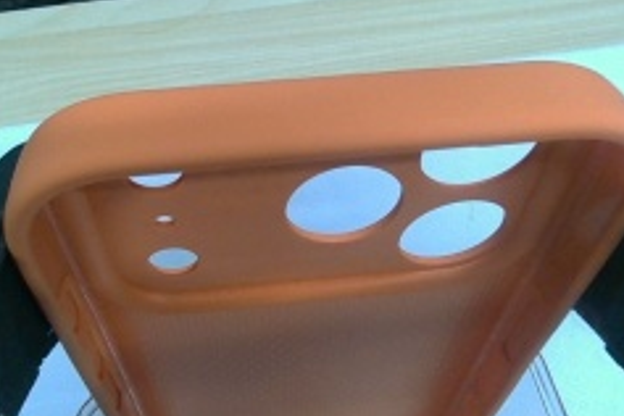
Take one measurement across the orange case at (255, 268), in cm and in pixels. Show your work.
Actual span: about 7.2 cm
Edges: (31, 285), (616, 242)
Span in the image = sqrt((616 - 31)^2 + (285 - 242)^2) = 587 px
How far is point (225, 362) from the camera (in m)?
0.095
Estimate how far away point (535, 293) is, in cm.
8.4
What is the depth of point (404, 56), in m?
0.296
